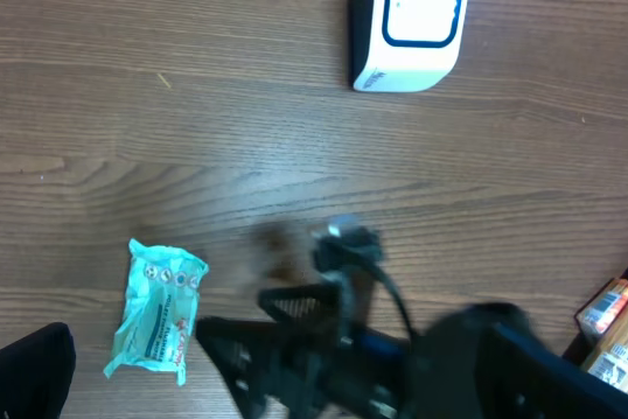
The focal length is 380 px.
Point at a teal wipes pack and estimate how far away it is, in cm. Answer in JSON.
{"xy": [167, 270], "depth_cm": 35.1}
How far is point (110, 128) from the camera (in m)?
0.364
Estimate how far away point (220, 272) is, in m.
0.379
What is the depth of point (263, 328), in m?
0.240
